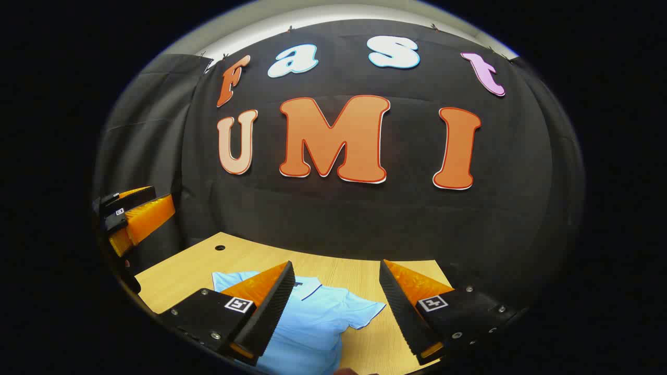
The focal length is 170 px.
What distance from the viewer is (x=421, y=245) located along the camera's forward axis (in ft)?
1.746

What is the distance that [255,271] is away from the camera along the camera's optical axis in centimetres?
47.8

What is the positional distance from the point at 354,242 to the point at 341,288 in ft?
0.672

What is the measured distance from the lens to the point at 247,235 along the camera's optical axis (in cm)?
69.1

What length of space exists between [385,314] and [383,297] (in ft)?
0.258

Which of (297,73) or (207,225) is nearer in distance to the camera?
(297,73)

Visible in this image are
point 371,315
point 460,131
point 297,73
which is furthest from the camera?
point 297,73

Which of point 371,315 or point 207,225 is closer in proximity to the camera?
point 371,315

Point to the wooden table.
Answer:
(182, 276)

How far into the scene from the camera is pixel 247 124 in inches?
22.18

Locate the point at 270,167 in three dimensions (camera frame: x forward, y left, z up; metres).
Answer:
(0.573, 0.235, 0.102)

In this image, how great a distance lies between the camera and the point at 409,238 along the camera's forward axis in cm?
53.4

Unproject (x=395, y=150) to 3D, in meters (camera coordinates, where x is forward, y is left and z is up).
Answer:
(0.469, -0.186, 0.144)

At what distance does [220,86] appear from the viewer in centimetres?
58.5

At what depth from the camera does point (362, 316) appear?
0.304 m

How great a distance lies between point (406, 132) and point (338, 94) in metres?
0.264

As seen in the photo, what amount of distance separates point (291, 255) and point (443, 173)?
65.8 cm

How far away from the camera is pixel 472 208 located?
44.0 cm
